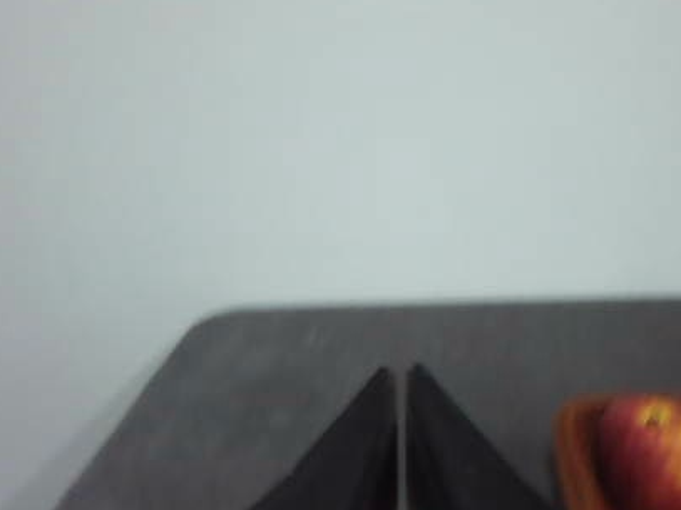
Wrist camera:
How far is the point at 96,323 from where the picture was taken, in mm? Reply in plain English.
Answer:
Along the camera's viewing axis, the point at 96,323 is 835 millimeters out.
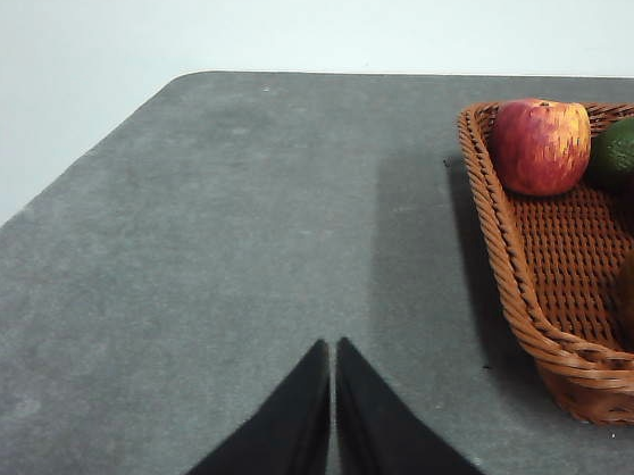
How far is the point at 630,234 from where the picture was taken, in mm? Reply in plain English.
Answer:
Along the camera's viewing axis, the point at 630,234 is 343 millimeters out.
